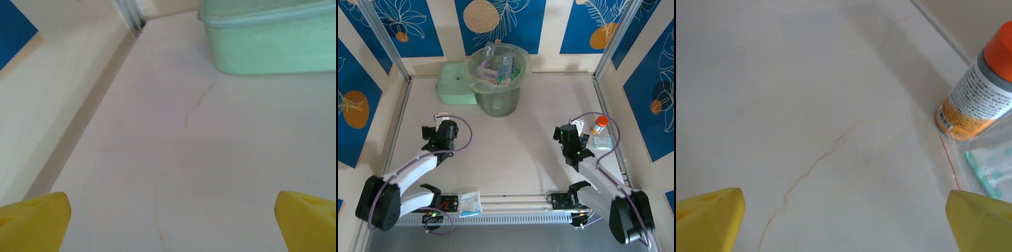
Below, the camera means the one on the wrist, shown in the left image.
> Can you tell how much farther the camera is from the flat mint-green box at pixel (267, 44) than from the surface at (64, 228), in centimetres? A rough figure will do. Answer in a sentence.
The front-to-back separation from the surface at (64, 228) back to the flat mint-green box at pixel (267, 44) is 14 cm.
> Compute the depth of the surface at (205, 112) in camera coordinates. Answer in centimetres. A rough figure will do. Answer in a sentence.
The camera sees the surface at (205, 112) at a depth of 28 cm.
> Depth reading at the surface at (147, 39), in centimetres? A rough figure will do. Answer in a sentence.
The camera is separated from the surface at (147, 39) by 45 cm.
